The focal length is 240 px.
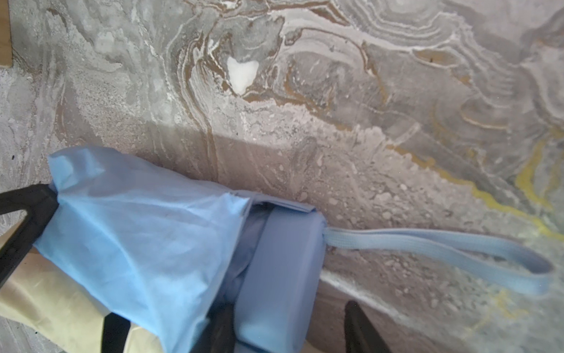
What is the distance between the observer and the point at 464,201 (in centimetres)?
9.4

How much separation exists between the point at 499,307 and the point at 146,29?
23.5 cm

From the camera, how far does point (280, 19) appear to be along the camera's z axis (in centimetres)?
12.4

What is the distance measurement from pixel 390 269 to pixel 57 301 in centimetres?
18.1

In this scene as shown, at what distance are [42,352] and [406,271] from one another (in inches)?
14.78

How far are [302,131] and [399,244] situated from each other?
0.066 metres

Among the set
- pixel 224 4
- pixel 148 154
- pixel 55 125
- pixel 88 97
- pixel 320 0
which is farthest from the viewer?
pixel 55 125

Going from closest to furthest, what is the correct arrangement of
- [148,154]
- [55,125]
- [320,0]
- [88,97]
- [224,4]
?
[320,0] < [224,4] < [148,154] < [88,97] < [55,125]

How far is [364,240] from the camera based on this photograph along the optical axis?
0.111 m

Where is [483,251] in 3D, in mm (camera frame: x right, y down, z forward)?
(78, 27, 92)

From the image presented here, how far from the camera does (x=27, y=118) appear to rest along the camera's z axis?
24.8 centimetres

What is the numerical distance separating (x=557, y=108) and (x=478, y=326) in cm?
7.9

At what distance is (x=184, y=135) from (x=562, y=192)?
178mm

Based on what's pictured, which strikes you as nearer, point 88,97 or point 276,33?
point 276,33

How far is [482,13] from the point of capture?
0.291 ft

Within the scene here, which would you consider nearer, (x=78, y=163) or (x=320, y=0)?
(x=320, y=0)

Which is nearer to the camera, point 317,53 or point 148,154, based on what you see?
point 317,53

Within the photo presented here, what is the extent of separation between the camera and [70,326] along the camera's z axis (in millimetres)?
136

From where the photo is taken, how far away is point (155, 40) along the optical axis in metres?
0.164

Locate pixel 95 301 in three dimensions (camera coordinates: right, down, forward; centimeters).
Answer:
(-10.0, 6.3, 13.3)

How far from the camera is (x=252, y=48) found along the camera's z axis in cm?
13.2

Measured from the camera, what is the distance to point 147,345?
0.114 metres

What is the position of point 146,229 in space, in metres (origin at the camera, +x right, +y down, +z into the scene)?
(-0.060, 0.022, 0.110)
